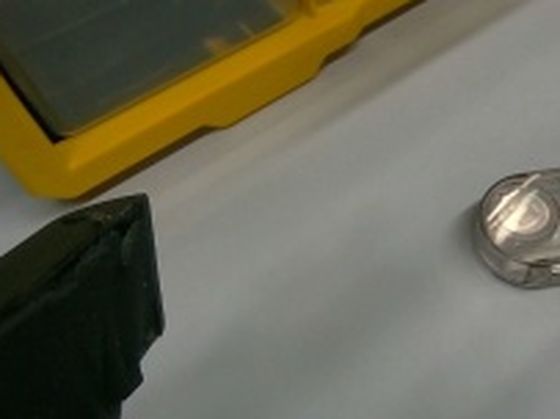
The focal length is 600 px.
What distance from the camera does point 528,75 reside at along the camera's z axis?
26.4cm

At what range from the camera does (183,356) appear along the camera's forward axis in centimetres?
21.7

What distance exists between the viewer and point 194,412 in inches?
8.10

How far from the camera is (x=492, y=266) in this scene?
0.679 ft

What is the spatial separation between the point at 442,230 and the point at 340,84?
92 millimetres

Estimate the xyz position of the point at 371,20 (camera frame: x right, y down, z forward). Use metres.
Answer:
(0.044, -0.092, 0.286)

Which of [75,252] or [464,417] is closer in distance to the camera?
[75,252]

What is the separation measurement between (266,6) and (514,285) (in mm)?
154

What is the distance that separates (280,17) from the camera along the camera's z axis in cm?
26.6

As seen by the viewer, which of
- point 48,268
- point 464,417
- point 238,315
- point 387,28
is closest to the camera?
point 48,268

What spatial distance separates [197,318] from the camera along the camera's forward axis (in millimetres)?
225

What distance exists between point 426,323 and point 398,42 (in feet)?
0.490

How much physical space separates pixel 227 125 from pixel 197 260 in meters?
0.067

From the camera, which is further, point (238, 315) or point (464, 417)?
point (238, 315)

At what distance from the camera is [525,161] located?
238 millimetres

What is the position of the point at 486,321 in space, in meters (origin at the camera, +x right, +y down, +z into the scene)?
(0.073, 0.040, 0.203)

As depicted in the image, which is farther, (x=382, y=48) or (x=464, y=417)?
(x=382, y=48)

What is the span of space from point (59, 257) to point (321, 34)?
0.706 feet

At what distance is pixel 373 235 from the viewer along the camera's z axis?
231mm

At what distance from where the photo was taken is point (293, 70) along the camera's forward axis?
10.77 inches

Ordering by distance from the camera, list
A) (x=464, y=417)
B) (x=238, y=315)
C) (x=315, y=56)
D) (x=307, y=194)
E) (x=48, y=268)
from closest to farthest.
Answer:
(x=48, y=268) → (x=464, y=417) → (x=238, y=315) → (x=307, y=194) → (x=315, y=56)

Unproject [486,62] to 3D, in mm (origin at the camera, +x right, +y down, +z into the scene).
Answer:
(99, -71, 274)

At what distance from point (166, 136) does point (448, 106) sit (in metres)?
0.122
